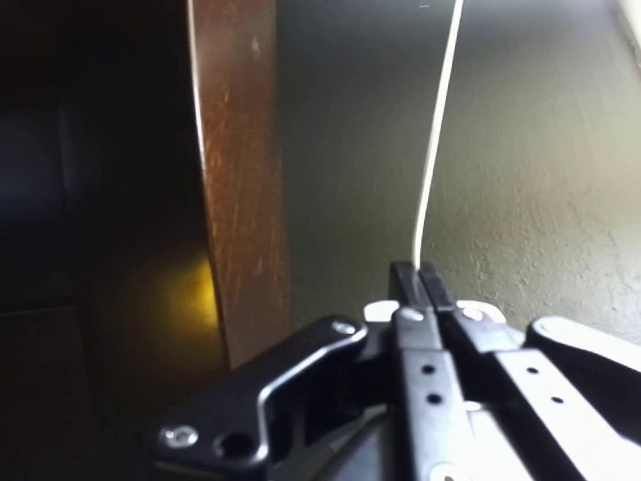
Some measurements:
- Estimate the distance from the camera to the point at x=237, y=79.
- around 20.3 centimetres
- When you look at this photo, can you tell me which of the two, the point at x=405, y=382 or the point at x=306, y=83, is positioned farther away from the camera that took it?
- the point at x=306, y=83
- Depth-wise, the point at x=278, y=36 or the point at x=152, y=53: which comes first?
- the point at x=152, y=53
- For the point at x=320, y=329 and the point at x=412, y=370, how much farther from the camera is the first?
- around 2.2 centimetres
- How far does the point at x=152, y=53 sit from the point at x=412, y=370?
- around 15.1 centimetres
